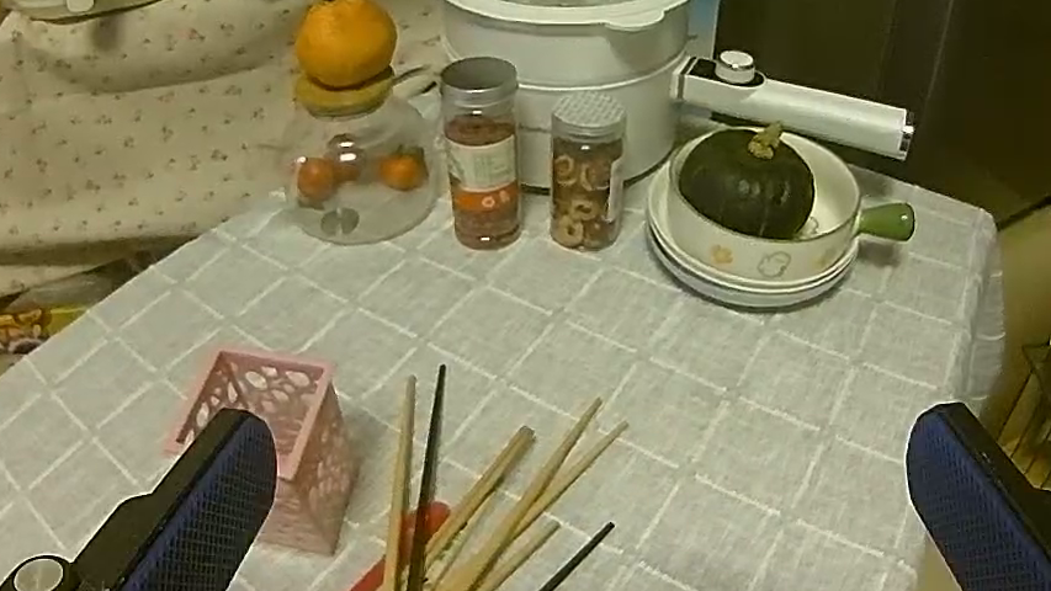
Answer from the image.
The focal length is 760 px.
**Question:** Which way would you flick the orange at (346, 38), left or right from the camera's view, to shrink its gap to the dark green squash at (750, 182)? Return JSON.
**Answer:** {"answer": "right"}

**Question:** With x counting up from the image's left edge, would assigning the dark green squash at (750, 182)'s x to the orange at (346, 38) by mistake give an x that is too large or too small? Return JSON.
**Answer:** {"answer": "too large"}

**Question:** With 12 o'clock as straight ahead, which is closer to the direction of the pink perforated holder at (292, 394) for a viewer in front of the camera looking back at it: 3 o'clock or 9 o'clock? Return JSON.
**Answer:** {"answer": "3 o'clock"}

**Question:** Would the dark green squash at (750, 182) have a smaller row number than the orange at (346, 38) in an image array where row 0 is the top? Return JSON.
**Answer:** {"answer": "no"}

